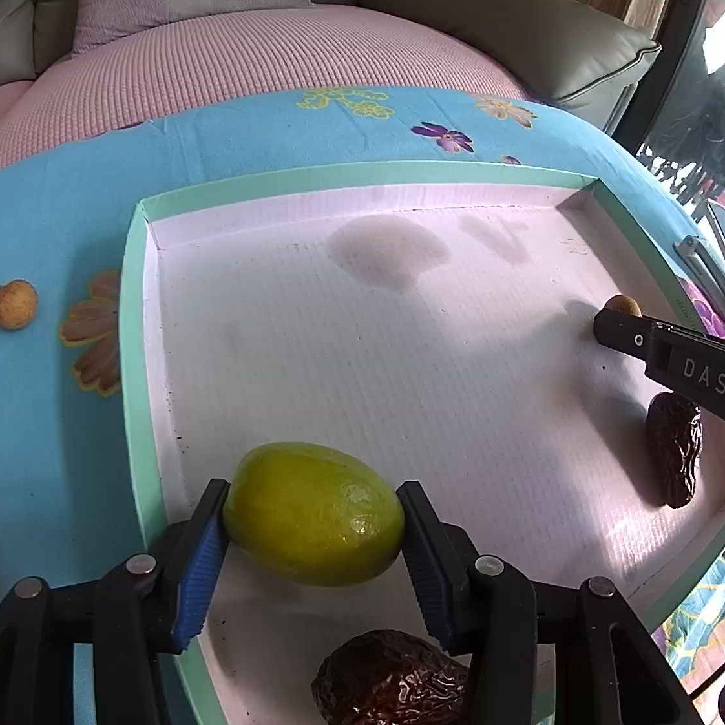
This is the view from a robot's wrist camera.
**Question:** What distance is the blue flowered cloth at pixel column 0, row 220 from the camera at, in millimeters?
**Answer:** Around 191mm.

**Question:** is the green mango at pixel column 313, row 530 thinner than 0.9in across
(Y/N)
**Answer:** N

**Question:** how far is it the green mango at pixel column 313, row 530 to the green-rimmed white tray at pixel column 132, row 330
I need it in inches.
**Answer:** Best guess: 3.4in.

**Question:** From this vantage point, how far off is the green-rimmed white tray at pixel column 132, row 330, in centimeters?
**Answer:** I'd say 12.4cm.

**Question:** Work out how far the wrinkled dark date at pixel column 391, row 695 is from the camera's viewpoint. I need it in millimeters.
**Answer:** 75mm or so.

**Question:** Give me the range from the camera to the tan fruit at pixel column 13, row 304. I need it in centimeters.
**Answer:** The tan fruit at pixel column 13, row 304 sits about 14.4cm away.

